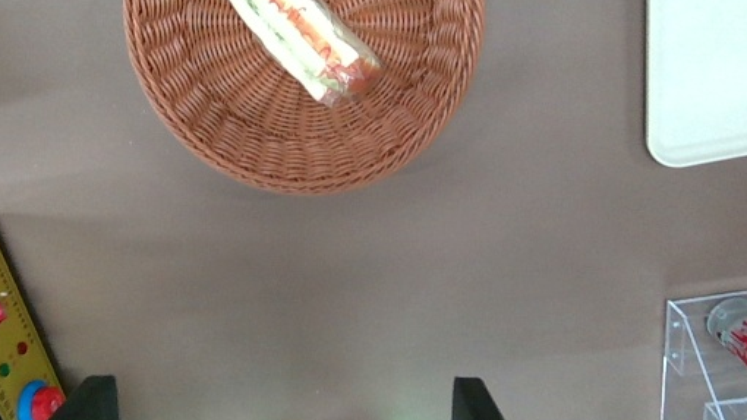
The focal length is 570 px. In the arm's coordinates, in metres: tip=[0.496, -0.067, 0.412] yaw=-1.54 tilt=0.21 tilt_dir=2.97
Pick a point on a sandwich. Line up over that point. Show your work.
Sandwich: pixel (299, 27)
Going straight down, the gripper lands at: (333, 108)
Error right in the picture ~ -0.022 m
Error up in the picture ~ 0.079 m
Picture right, in the arm's axes = (cos(yaw), sin(yaw)) = (cos(-1.54), sin(-1.54)) = (0.031, -1.000)
Picture up, in the arm's axes = (-sin(yaw), cos(yaw)) = (1.000, 0.031)
Move = error right * picture right + error up * picture up = -0.022 * (0.031, -1.000) + 0.079 * (1.000, 0.031) = (0.078, 0.024) m
New position = tip + move = (0.496, -0.067) + (0.078, 0.024) = (0.574, -0.043) m
Length of the move = sqrt(0.078**2 + 0.024**2) = 0.082 m
Lined up before moving (within 0.02 m)? 0.082 >= 0.02, so no
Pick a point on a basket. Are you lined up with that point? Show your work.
Basket: pixel (197, 94)
Going straight down, the gripper lands at: (333, 108)
Error right in the picture ~ -0.125 m
Error up in the picture ~ 0.016 m
Picture right, in the arm's axes = (cos(yaw), sin(yaw)) = (cos(-1.54), sin(-1.54)) = (0.031, -1.000)
Picture up, in the arm's axes = (-sin(yaw), cos(yaw)) = (1.000, 0.031)
Move = error right * picture right + error up * picture up = -0.125 * (0.031, -1.000) + 0.016 * (1.000, 0.031) = (0.012, 0.125) m
New position = tip + move = (0.496, -0.067) + (0.012, 0.125) = (0.508, 0.058) m
Length of the move = sqrt(0.012**2 + 0.125**2) = 0.126 m
Lined up (within 0.02 m)? 0.126 >= 0.02, so no
